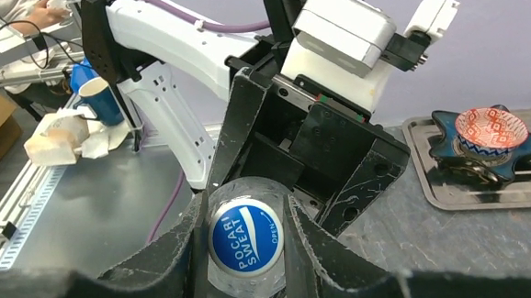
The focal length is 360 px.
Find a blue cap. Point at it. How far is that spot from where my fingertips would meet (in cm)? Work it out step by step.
Where the fingertips would meet: pixel (249, 205), depth ≈ 14.9 cm
Blue cap: pixel (246, 235), depth ≈ 12.0 cm
Forward = object depth - fingertip depth = 12.0 - 14.9 = -2.9 cm
Right of the fingertips ≈ 0.0 cm
Down from the fingertips ≈ 0.6 cm
Total distance = sqrt(forward^2 + right^2 + down^2) = sqrt((-2.9)^2 + 0.0^2 + 0.6^2) = 3.0 cm
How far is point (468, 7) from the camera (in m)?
0.686
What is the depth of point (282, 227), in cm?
12.4
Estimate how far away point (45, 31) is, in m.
0.688
